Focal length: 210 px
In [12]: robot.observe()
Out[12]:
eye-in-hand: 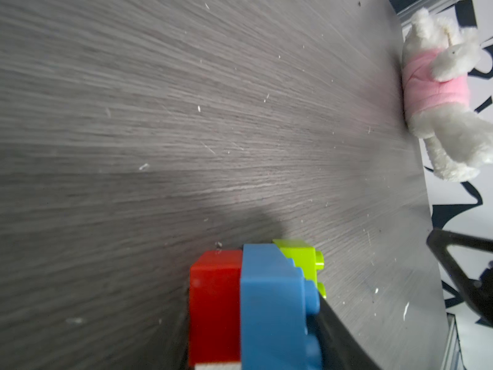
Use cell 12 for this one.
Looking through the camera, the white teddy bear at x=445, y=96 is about 34.2 centimeters away.
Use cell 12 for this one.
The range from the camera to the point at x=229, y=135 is 12.3 centimeters.
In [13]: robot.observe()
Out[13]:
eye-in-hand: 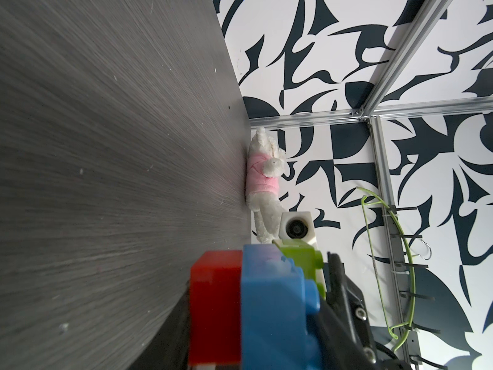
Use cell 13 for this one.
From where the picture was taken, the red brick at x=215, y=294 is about 7.9 centimeters away.
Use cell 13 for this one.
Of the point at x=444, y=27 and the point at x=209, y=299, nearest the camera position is the point at x=209, y=299.
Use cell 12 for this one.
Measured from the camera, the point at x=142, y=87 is 9.4 centimeters away.
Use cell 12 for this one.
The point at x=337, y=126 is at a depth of 21.7 centimeters.
